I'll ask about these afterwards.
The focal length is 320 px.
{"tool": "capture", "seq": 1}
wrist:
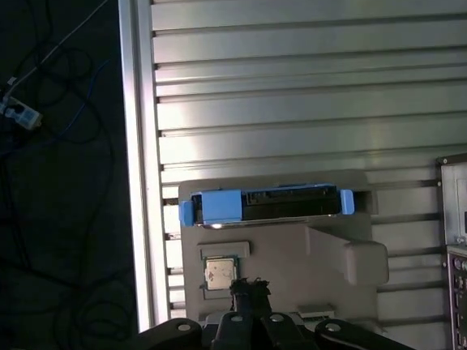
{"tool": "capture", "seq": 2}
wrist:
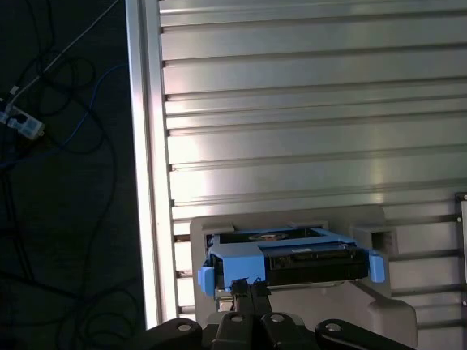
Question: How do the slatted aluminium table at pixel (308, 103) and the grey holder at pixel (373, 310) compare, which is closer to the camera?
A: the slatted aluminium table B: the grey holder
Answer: B: the grey holder

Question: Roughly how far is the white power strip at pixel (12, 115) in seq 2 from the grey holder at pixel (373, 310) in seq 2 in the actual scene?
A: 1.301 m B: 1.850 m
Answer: A: 1.301 m

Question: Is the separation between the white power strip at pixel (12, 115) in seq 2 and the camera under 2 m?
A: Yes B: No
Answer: A: Yes

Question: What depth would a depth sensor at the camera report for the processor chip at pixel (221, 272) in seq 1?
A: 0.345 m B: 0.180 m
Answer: A: 0.345 m

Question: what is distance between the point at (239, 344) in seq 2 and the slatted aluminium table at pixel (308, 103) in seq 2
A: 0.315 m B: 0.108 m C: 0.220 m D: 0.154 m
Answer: A: 0.315 m

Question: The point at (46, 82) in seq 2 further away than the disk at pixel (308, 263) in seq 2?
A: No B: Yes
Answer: B: Yes

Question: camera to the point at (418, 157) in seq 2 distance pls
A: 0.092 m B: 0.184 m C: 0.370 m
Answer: C: 0.370 m

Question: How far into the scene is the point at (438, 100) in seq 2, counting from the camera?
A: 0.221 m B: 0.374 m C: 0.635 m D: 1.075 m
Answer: B: 0.374 m

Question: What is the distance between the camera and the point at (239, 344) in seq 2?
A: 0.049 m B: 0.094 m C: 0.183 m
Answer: B: 0.094 m

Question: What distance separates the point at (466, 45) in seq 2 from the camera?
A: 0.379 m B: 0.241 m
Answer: A: 0.379 m

